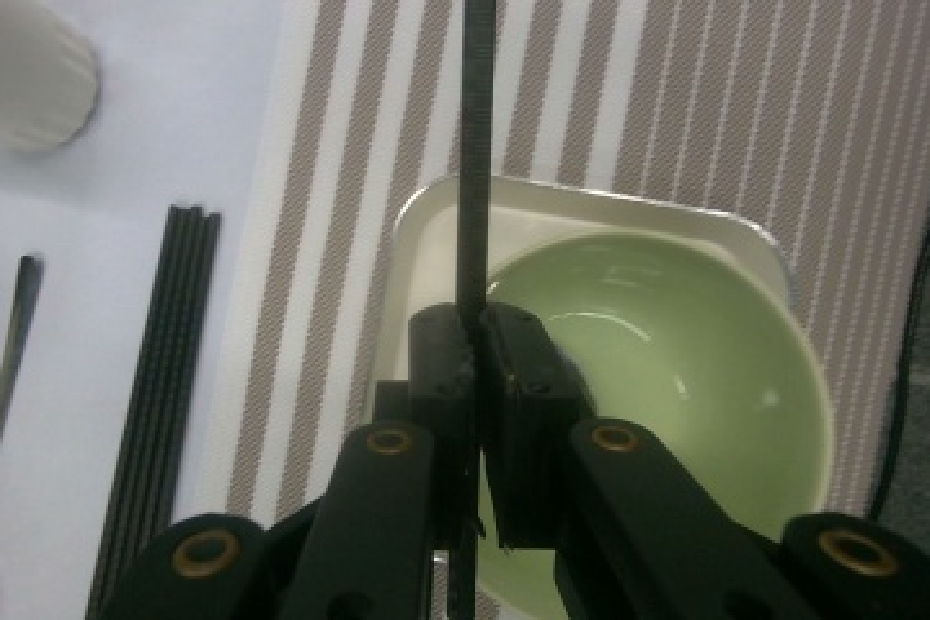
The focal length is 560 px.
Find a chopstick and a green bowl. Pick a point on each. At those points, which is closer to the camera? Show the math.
Chopstick: pixel (151, 453), depth ~ 24.6 cm
Green bowl: pixel (678, 337), depth ~ 20.8 cm
Comparison: 20.8 < 24.6
Closer: green bowl
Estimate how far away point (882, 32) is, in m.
0.225
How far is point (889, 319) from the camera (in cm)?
24.3
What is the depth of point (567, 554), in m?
0.074
